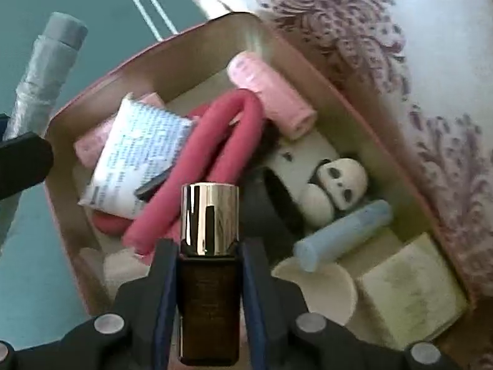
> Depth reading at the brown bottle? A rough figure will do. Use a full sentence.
The brown bottle sits 107mm from the camera.
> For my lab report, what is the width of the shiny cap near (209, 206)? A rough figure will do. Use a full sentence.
The real-world width of the shiny cap near (209, 206) is close to 17mm.
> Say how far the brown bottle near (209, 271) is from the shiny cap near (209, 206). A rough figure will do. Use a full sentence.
The distance of the brown bottle near (209, 271) from the shiny cap near (209, 206) is about 19mm.
